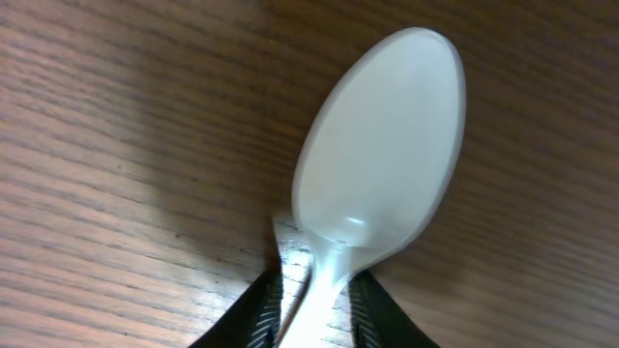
Q: What's the range from the camera to the spot at (444, 17)? Roughly is fine. Use a full sentence.
A: The camera depth at the spot at (444, 17) is 0.07 metres.
Q: i need the depth for the spot at (250, 183)
Roughly is fine. Use a full sentence.
A: From where the picture was taken, the spot at (250, 183) is about 0.08 metres away.
Q: Is the separation between the spot at (475, 283) and the camera under 0.13 metres?
A: yes
Q: How far from the camera would you say the spot at (537, 177) is? Roughly is fine. Use a full sentence.
A: The spot at (537, 177) sits 0.09 metres from the camera.
Q: distance from camera to the spot at (206, 273)? Roughly is fine. Use a full sentence.
A: The estimated depth of the spot at (206, 273) from the camera is 0.09 metres.
Q: If I'm looking through this camera, how far away is the spot at (438, 198)? Roughly is fine. Use a full sentence.
A: Along the camera's viewing axis, the spot at (438, 198) is 0.09 metres out.
Q: The spot at (537, 177) and the spot at (250, 183): distance? Roughly is fine. Use a full sentence.
A: The straight-line distance between the spot at (537, 177) and the spot at (250, 183) is 0.08 metres.
